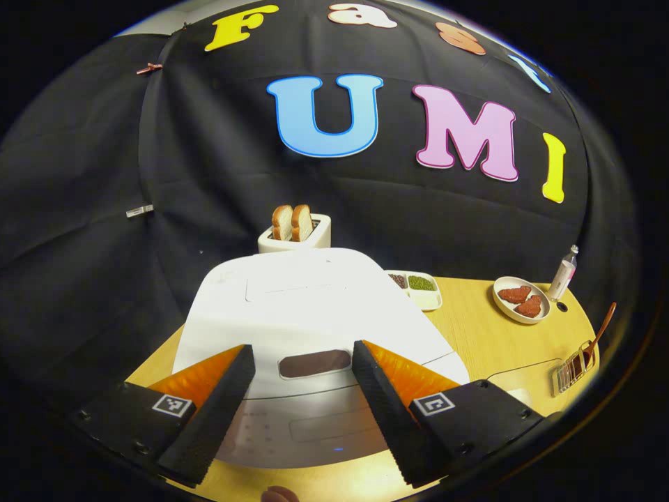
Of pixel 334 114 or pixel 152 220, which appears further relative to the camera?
pixel 152 220

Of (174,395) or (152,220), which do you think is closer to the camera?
(174,395)

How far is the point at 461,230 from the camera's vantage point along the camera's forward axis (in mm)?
575

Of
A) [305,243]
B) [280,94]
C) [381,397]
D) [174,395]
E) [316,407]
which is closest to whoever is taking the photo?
[174,395]

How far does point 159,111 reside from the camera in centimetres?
46.0

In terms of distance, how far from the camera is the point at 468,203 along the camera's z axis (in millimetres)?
538

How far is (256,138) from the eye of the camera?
1.811 feet

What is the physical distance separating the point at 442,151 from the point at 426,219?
0.743 ft

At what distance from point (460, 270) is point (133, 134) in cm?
124.3

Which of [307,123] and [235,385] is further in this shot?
[307,123]

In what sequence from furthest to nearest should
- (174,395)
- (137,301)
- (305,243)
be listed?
(137,301) → (305,243) → (174,395)

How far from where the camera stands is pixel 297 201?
62.8 cm

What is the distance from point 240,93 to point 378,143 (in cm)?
45.4

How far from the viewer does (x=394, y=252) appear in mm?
652

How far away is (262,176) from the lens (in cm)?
60.6

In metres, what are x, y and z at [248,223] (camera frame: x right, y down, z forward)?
(-0.280, -0.105, 0.688)

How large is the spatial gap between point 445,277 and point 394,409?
0.607 metres

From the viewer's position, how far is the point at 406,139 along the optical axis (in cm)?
51.0

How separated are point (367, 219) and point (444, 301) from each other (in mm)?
328

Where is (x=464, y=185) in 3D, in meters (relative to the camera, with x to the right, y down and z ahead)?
(0.369, -0.204, 0.522)

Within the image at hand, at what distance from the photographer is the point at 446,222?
57.6 cm

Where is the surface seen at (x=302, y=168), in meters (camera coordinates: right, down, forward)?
(-0.082, -0.265, 0.583)

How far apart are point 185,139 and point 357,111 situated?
55.8cm
